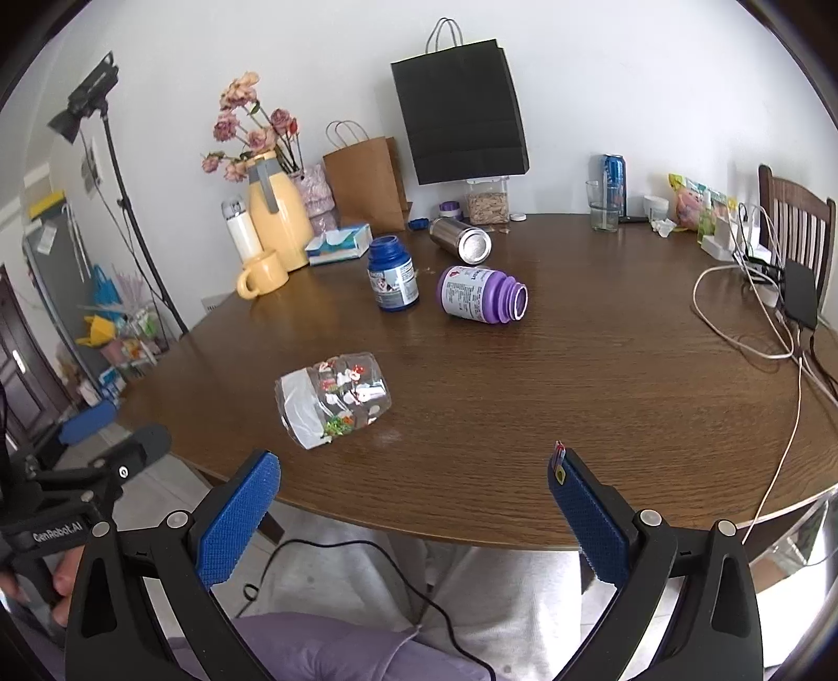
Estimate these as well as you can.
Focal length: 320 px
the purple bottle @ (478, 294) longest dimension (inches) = 4.3
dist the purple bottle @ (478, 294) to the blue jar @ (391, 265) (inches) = 5.2
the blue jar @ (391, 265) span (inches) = 4.1
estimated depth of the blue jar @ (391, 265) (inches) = 16.3
